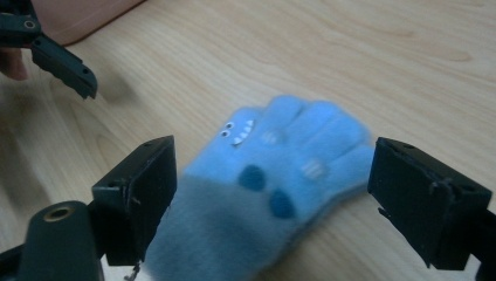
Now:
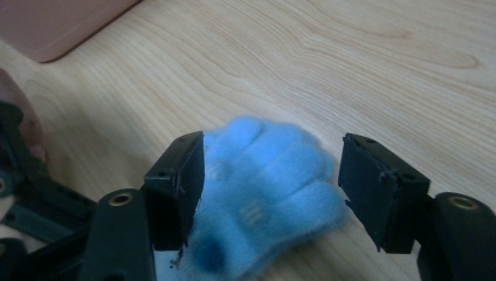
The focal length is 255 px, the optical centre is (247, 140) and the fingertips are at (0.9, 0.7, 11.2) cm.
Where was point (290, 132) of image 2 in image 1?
[331, 108]
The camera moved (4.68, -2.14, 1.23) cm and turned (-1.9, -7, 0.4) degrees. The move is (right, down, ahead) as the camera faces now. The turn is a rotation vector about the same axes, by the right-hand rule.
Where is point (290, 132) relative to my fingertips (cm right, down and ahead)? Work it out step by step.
In image 1: (331, 108)
Lens distortion: small
Without the rotation = (331, 108) rotated by (1.9, 7, -0.4) degrees = (367, 97)
Shift in x = 367 - 290 = 77 px
Pixels from centre = 367 - 247 = 120 px
Depth = (focal length · move right - pixels from centre · move ahead) / shift = (255 · 4.68 - 120 · 1.23) / 77 = (1193.4 - 147.6) / 77 = 1045.8 / 77 = 13.6 cm
Right of the camera = (x - centre x) · depth / focal length = (290 - 247) · 13.6 / 255 = 2.3 cm
Down from the camera = (y - centre y) · depth / focal length = (132 - 140) · 13.6 / 255 = -0.4 cm
Offset = (right, down, depth) - fingertips = (2.3, -0.4, 13.6) - (0.9, 0.7, 11.2) = (1.4, -1.1, 2.4) cm
If I closed now, would that point be between the fingertips? no
